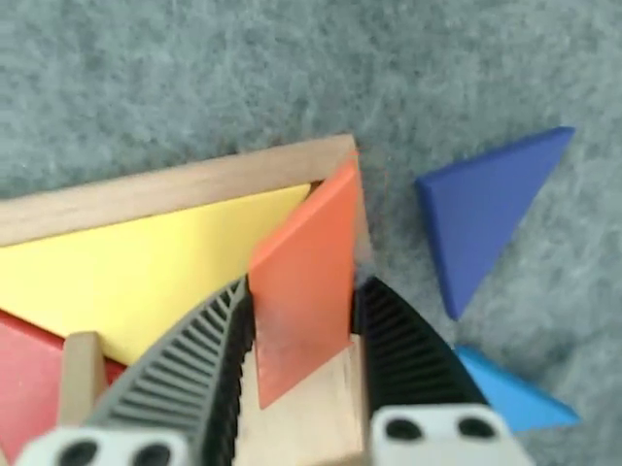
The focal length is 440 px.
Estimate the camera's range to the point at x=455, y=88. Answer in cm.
13

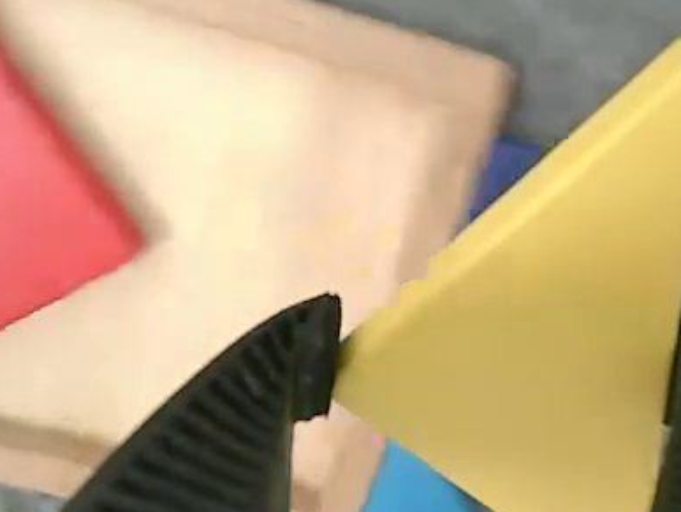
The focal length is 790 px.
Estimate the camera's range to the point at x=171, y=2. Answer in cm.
16

